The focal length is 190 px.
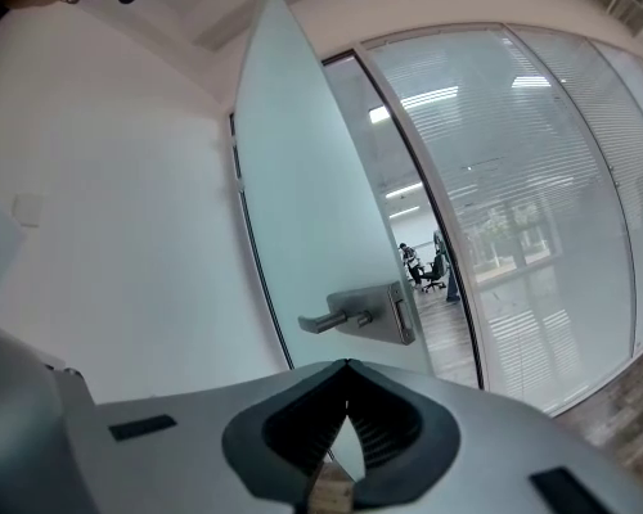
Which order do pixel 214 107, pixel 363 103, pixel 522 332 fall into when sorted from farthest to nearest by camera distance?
1. pixel 214 107
2. pixel 363 103
3. pixel 522 332

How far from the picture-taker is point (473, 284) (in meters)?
0.634

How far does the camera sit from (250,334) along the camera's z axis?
35.53 inches

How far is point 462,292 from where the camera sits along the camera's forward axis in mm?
662

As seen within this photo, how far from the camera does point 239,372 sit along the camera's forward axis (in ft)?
2.491

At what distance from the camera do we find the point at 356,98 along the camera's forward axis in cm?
84.8

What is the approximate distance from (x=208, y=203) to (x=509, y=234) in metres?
1.412

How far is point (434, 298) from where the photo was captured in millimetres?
721

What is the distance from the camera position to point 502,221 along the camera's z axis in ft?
1.980

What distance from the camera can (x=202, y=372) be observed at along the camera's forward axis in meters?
0.616

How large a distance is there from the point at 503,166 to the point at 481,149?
4.94 inches

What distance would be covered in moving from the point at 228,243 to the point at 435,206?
1.003 metres

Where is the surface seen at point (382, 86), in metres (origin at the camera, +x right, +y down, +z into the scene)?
(0.288, -0.899, 0.795)

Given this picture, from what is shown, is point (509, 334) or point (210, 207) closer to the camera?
point (509, 334)

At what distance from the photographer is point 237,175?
3.591 ft

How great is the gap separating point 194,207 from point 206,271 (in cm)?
30.8

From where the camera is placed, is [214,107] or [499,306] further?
[214,107]

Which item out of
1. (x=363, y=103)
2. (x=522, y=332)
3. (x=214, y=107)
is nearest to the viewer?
(x=522, y=332)

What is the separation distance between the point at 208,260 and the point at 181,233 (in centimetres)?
16.7

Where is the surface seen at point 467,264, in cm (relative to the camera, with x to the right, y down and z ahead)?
(58.2, 2.5, 64.5)

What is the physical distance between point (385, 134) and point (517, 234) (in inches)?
29.71

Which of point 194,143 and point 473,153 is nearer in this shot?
point 473,153

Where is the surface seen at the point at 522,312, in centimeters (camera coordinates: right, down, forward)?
(86.2, 24.1, 55.4)
